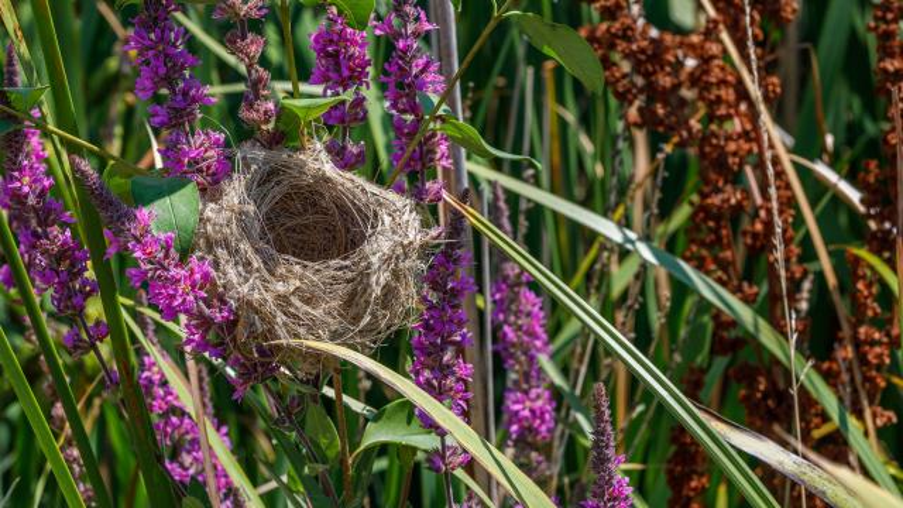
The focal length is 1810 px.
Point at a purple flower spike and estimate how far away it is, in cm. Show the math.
Position in the image: (445, 339)
Opposite edges: (442, 469), (456, 215)
Size in pixels = sqrt((456 - 442)**2 + (469 - 215)**2) = 254 px
True size ~ 9.0 cm
Distance = focal length * true size / size in pixels = 1810 * 9.0 / 254 = 64.1 cm
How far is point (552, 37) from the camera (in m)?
0.611
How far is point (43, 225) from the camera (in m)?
0.643
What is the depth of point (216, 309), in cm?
59.1
